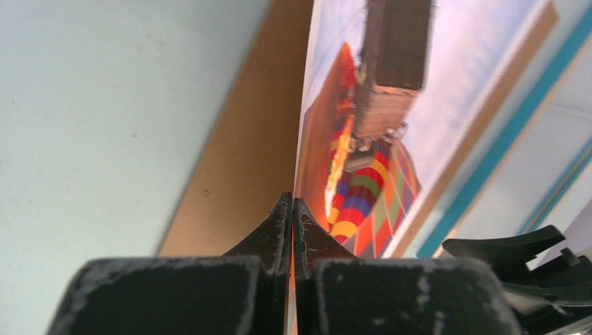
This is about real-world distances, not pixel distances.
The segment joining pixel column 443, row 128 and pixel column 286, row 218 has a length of 271 mm.
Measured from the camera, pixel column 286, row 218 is 108 mm away.
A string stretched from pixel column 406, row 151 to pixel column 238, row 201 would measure 178 mm.
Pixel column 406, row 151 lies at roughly 305 mm from the camera.
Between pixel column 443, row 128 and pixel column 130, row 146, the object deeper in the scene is pixel column 443, row 128.
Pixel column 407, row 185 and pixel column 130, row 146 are 270 mm apart.
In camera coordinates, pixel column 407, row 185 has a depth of 331 mm.
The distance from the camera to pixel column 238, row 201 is 235 mm.
